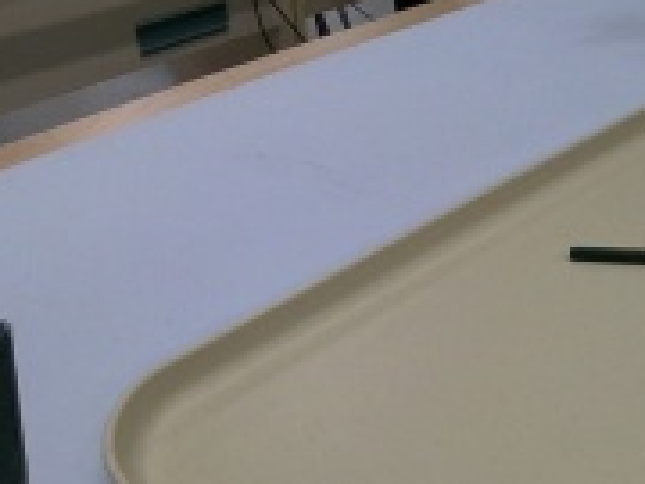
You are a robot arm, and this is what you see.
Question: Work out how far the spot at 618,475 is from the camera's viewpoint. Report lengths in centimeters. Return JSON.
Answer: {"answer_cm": 19.3}

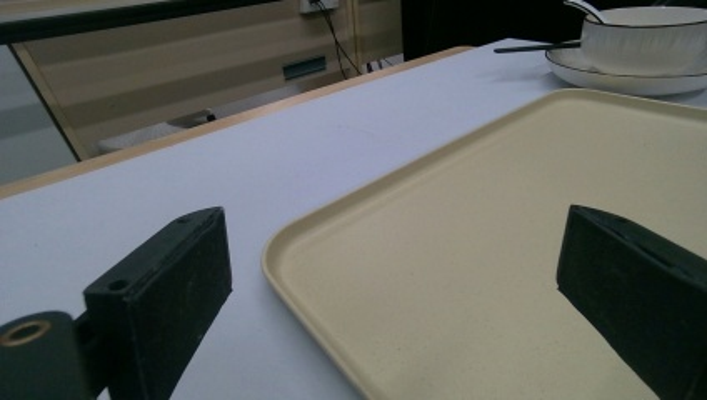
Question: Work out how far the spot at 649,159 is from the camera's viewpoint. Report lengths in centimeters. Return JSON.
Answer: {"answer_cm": 27.4}

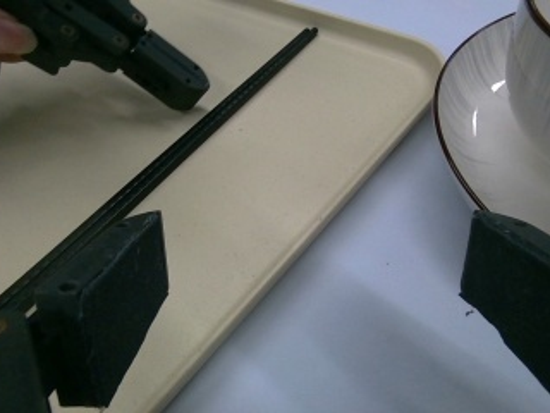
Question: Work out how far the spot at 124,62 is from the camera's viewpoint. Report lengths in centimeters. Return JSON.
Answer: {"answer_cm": 18.7}

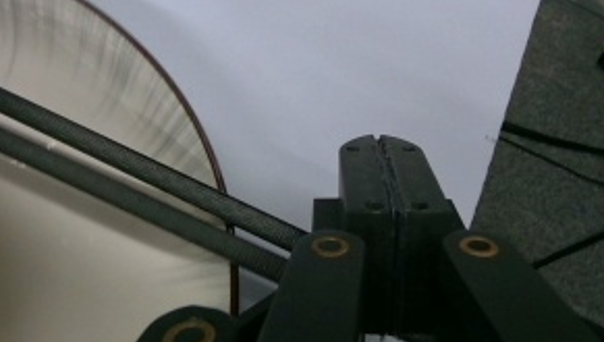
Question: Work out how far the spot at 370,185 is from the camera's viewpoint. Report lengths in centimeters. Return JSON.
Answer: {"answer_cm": 8.9}

